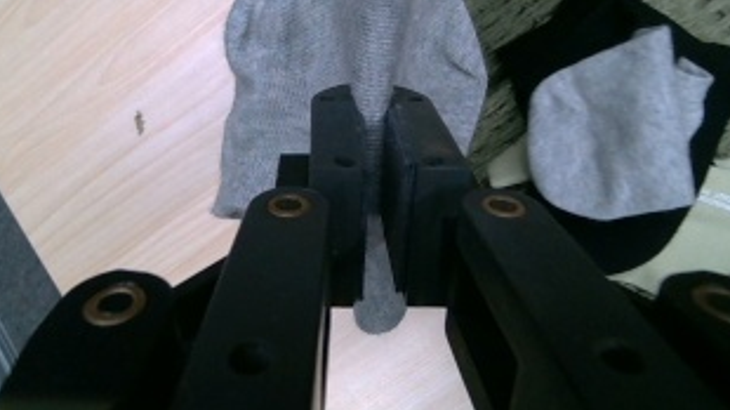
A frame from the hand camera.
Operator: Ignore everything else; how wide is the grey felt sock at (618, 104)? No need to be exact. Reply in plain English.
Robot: 3 in, roughly.
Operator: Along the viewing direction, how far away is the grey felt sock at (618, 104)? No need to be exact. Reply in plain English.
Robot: I'd say 9 in.
